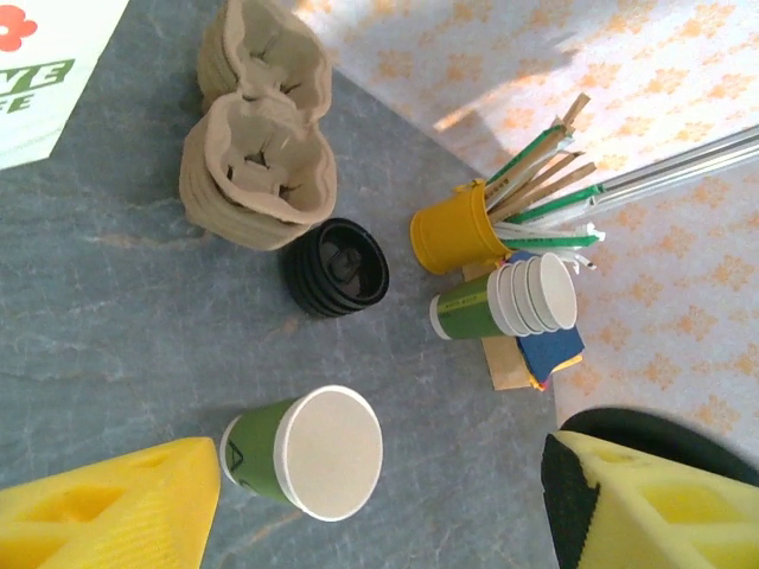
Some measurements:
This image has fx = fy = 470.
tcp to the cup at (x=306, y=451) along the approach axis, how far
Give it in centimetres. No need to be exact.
20 centimetres
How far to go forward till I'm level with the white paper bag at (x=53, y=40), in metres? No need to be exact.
0.16 metres
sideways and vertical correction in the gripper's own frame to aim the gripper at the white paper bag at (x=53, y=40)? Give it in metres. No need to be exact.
left: 0.15 metres and up: 0.08 metres
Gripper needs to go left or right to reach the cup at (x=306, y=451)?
left
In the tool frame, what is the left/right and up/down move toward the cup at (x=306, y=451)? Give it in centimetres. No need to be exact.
left: 6 centimetres and down: 20 centimetres
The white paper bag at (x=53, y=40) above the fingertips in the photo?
yes
